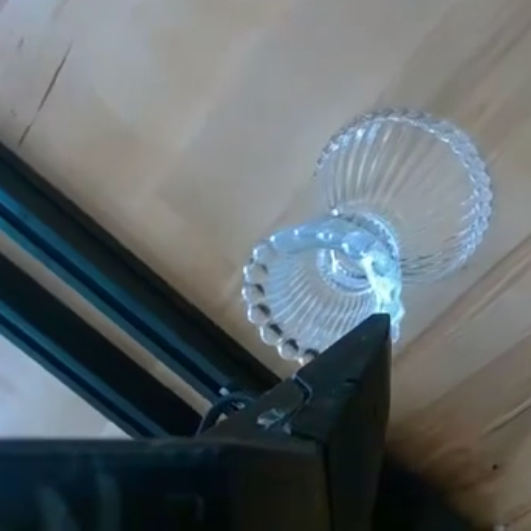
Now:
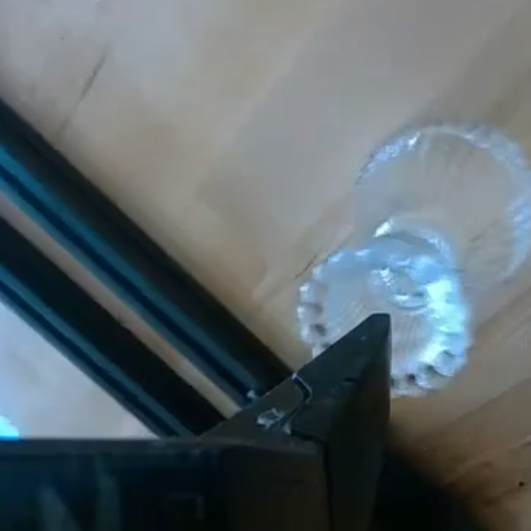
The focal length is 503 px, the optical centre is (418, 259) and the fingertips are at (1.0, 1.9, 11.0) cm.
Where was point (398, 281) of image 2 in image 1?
[344, 262]
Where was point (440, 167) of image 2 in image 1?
[391, 156]
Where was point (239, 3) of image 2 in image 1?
[193, 7]
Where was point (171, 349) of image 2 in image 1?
[144, 351]
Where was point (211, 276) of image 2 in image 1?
[178, 277]
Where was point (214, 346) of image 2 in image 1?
[184, 345]
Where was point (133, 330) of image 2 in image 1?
[106, 334]
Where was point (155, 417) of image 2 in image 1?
[130, 418]
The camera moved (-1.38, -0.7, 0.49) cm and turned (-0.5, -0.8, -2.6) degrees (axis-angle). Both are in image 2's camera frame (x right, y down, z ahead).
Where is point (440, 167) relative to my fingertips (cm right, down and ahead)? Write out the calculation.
Match in image 1: (391, 156)
Lens distortion: small
Without the rotation = (391, 156) rotated by (0.5, 0.8, 2.6) degrees = (403, 151)
Parallax in x = 403 − 440 = -37 px
Pixels from centre = 403 − 418 = -15 px
Depth = (focal length × move right − pixels from centre × move ahead) / parallax = (503 × (-1.38) − (-15) × 0.49) / (-37) = (-694.14 − (-7.35)) / (-37) = -686.79 / (-37) = 18.6 cm
Right of the camera = (x − centre x) × depth / focal length = (440 − 418) × 18.6 / 503 = 0.8 cm
Down from the camera = (y − centre y) × depth / focal length = (167 − 259) × 18.6 / 503 = -3.4 cm
Offset = (right, down, depth) − fingertips = (0.8, -3.4, 18.6) − (1.0, 1.9, 11.0) = (-0.2, -5.3, 7.6) cm
If I closed now, would that point be between the fingertips? no
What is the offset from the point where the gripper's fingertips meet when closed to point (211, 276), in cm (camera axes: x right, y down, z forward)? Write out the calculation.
Match in image 1: (178, 277)
Lens distortion: small
Without the rotation = (178, 277) rotated by (0.5, 0.8, 2.6) degrees = (186, 262)
Parallax in x = 186 − 211 = -25 px
Pixels from centre = 186 − 418 = -232 px
Depth = (focal length × move right − pixels from centre × move ahead) / parallax = (503 × (-1.38) − (-232) × 0.49) / (-25) = (-694.14 − (-113.68)) / (-25) = -580.46 / (-25) = 23.2 cm
Right of the camera = (x − centre x) × depth / focal length = (211 − 418) × 23.2 / 503 = -9.5 cm
Down from the camera = (y − centre y) × depth / focal length = (276 − 259) × 23.2 / 503 = 0.8 cm
Offset = (right, down, depth) − fingertips = (-9.5, 0.8, 23.2) − (1.0, 1.9, 11.0) = (-10.5, -1.1, 12.2) cm
If I closed now, would that point be between the fingertips? no
